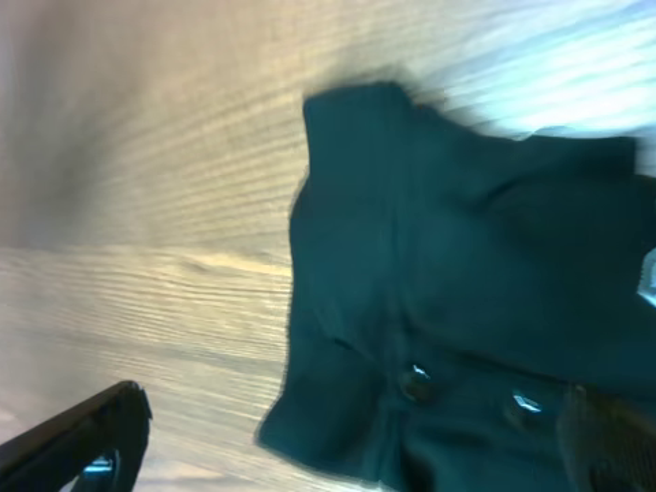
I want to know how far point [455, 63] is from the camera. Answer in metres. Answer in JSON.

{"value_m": 0.225}

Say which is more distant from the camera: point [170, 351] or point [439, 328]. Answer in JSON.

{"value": "point [170, 351]"}

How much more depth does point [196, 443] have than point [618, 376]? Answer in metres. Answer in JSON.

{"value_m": 0.197}

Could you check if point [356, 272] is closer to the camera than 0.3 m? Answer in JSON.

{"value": true}

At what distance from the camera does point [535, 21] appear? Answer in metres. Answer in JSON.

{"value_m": 0.206}

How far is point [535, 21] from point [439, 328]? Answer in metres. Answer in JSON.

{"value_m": 0.156}

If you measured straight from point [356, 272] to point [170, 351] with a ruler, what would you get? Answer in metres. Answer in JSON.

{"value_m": 0.208}

